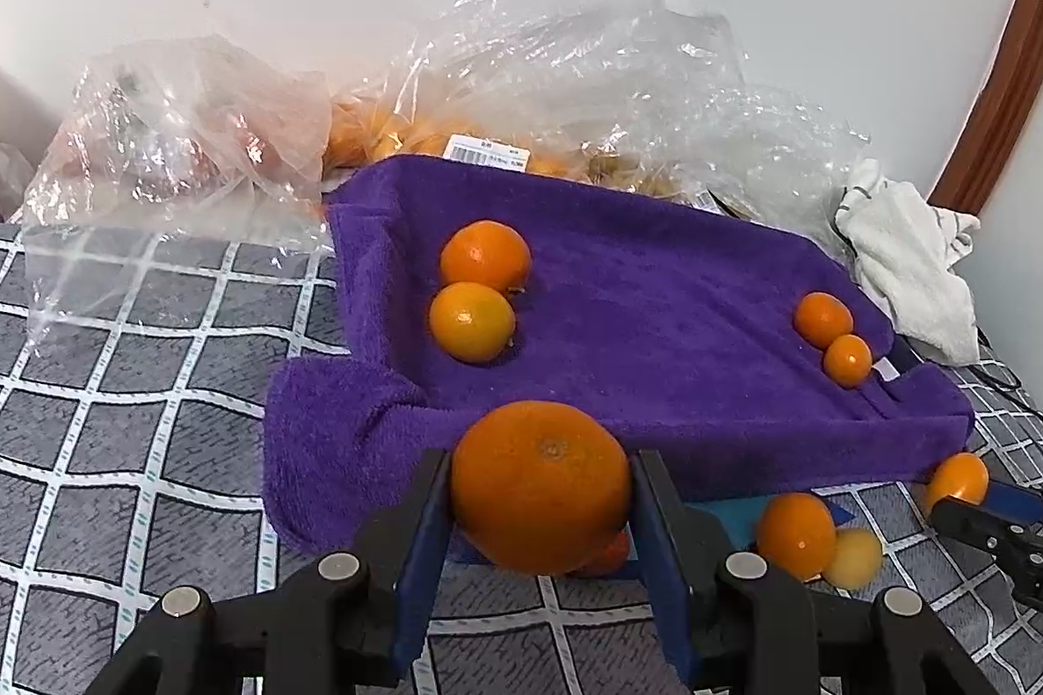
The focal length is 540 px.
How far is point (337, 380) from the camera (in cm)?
14.9
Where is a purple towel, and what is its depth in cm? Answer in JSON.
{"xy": [654, 313], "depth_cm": 30.3}
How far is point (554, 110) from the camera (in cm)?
40.4
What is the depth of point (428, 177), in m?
0.307
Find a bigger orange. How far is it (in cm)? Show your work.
Location: (541, 487)
Edge pixels: (450, 488), (630, 488)
Span in the image = 630 - 450 = 180 px
Physical span ≈ 3.7 cm
Distance = focal length × physical span / span in the image = 540 × 3.7 / 180 = 11.1 cm
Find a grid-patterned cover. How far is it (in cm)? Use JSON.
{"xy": [117, 515], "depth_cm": 12.2}
